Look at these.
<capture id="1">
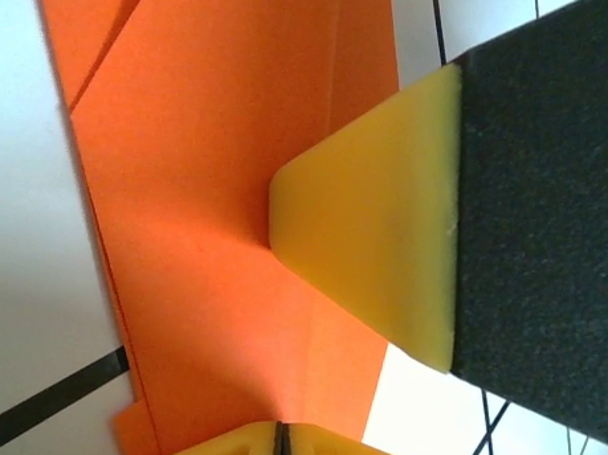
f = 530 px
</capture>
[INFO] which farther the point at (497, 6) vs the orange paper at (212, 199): the point at (497, 6)
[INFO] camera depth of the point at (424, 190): 0.06 metres
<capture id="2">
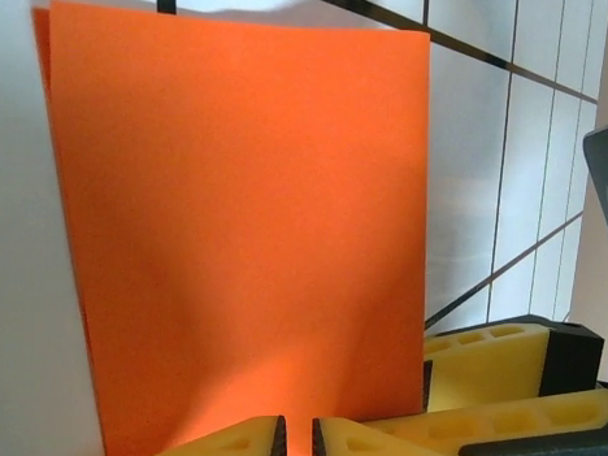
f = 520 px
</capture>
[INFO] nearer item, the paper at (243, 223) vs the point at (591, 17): the paper at (243, 223)
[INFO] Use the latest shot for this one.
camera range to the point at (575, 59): 0.37 metres
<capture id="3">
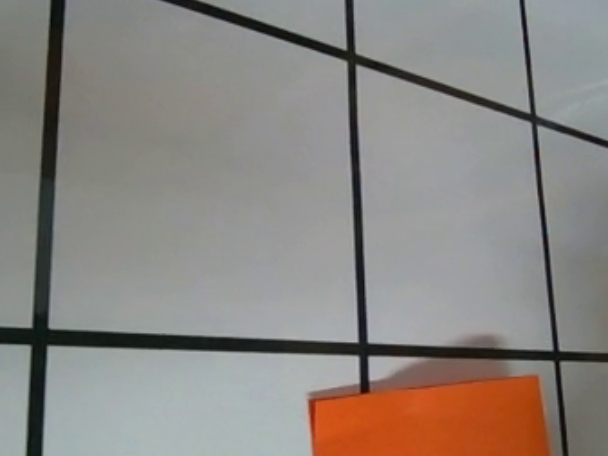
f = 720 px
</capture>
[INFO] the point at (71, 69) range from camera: 0.19 metres
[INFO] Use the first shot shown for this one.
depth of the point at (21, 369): 0.07 metres
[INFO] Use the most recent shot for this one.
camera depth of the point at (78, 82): 0.19 metres
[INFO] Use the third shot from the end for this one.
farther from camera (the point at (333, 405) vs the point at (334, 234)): the point at (333, 405)
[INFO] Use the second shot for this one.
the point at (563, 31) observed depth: 0.32 metres
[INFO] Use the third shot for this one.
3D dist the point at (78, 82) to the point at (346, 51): 0.10 metres
